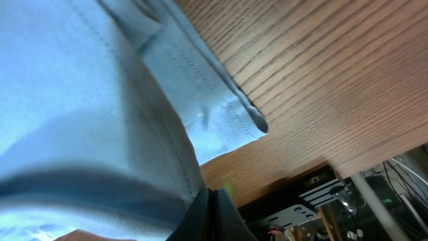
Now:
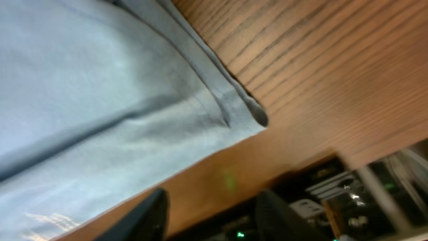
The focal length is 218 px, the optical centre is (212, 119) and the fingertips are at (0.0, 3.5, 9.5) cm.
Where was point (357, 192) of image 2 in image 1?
[345, 199]
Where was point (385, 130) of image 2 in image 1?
[371, 140]
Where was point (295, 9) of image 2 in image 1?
[286, 36]
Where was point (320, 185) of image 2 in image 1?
[312, 191]
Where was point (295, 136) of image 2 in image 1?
[289, 144]
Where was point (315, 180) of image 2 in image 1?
[308, 187]
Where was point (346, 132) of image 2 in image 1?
[335, 141]
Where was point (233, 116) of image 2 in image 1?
[236, 122]
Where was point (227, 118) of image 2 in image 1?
[231, 124]
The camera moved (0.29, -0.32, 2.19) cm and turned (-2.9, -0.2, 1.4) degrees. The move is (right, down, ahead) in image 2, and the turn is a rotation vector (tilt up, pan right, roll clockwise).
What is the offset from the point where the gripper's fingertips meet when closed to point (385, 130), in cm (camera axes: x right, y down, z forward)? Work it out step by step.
Same point in image 1: (371, 140)
Lens distortion: small
With the camera's turn undone = (371, 140) rotated by (2.9, 0.2, -1.4) degrees = (372, 125)
Parallax in x = 372 - 385 = -13 px
Pixels from centre = 372 - 212 = 160 px
Depth = (focal length · move right - pixels from centre · move ahead) / parallax = (218 · 0.29 - 160 · 2.19) / (-13) = (63.22 - 350.4) / (-13) = -287.18 / (-13) = 22.1 cm
Right of the camera ≈ 17.8 cm
Down from the camera ≈ 1.1 cm
Offset = (right, down, depth) - fingertips = (17.8, 1.1, 22.1) - (0.0, 3.5, 9.5) = (17.8, -2.4, 12.6) cm
Between the fingers? no
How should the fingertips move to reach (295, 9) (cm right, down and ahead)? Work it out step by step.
Same point in image 1: (286, 36)
Lens distortion: small
With the camera's turn undone = (286, 36) rotated by (2.9, 0.2, -1.4) degrees = (286, 21)
Parallax in y = 21 - 9 = 12 px
Pixels from centre = 21 - 119 = -98 px
Depth = (focal length · move down - pixels from centre · move ahead) / parallax = (218 · (-0.32) - (-98) · 2.19) / 12 = (-69.76 - (-214.62)) / 12 = 144.86 / 12 = 12.1 cm
Right of the camera = (x - centre x) · depth / focal length = (295 - 212) · 12.1 / 218 = 4.6 cm
Down from the camera = (y - centre y) · depth / focal length = (9 - 119) · 12.1 / 218 = -6.1 cm
Offset = (right, down, depth) - fingertips = (4.6, -6.1, 12.1) - (0.0, 3.5, 9.5) = (4.6, -9.6, 2.6) cm
Between the fingers? no
